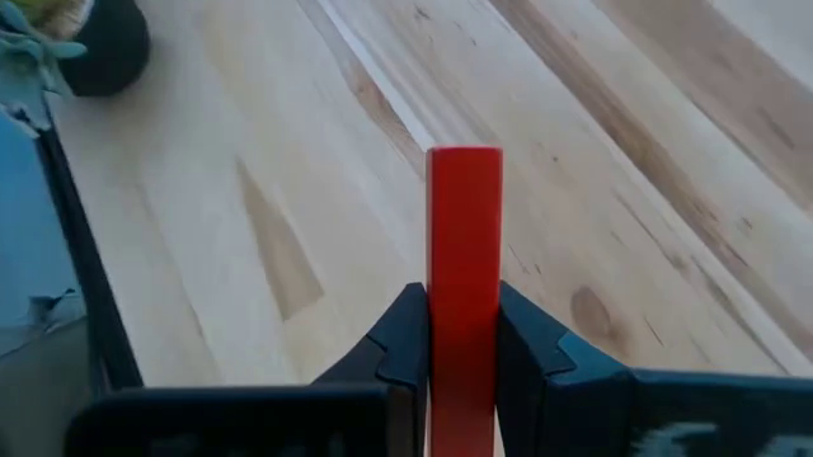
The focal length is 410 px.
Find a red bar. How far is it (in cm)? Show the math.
Pixel: (464, 169)
Endpoints: (430, 301), (497, 301)
Size in the image = 497 - 430 = 67 px
Actual size ≈ 1.4 cm
Depth = focal length × actual size / size in the image = 410 × 1.4 / 67 = 8.6 cm
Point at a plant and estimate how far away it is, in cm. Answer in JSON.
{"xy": [32, 55], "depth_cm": 23.3}
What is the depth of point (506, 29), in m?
0.253
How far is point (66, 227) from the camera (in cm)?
30.4
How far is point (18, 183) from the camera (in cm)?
32.6
